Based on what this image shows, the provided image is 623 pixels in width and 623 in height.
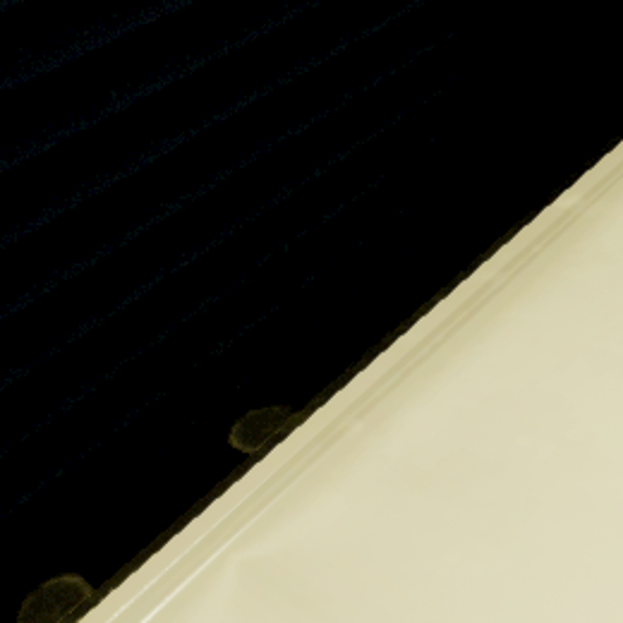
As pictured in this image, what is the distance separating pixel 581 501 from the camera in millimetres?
746

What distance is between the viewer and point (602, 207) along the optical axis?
4.08 feet

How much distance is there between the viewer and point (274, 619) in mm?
748

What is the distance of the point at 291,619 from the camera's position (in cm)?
74

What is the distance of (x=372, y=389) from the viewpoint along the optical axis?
100cm

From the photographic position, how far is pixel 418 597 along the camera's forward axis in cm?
71

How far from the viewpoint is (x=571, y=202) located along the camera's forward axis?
1.26 metres

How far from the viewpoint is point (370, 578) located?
0.75 m
